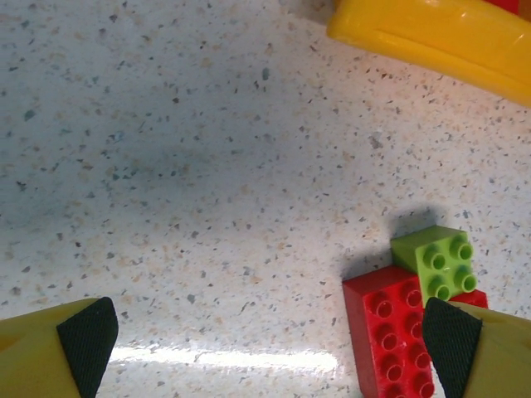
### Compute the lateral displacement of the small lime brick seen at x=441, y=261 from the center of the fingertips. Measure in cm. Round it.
right by 8

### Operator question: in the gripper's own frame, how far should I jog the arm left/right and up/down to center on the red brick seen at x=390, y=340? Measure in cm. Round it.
right by 6, down by 5

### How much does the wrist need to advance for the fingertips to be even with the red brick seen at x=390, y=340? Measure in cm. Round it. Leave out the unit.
4

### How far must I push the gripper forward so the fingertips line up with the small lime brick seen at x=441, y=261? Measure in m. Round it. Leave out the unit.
0.06

